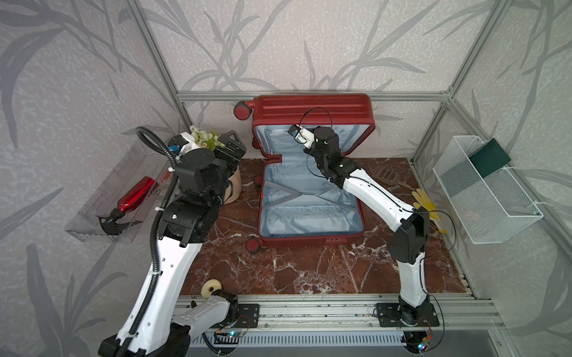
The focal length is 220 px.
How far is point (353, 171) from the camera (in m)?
0.600
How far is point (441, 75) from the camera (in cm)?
90.7
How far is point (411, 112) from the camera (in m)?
1.062
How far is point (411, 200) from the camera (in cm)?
106.5
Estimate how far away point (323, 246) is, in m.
0.912
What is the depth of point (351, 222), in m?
0.931
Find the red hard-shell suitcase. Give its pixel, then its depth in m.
(297, 198), 0.953 m
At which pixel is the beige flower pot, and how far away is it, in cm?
(233, 187), 54.1 cm
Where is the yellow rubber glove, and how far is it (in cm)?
(424, 202), 105.4 cm
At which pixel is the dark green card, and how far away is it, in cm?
(488, 159), 74.4 cm
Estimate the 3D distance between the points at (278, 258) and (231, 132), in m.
0.550
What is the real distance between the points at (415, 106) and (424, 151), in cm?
28.2
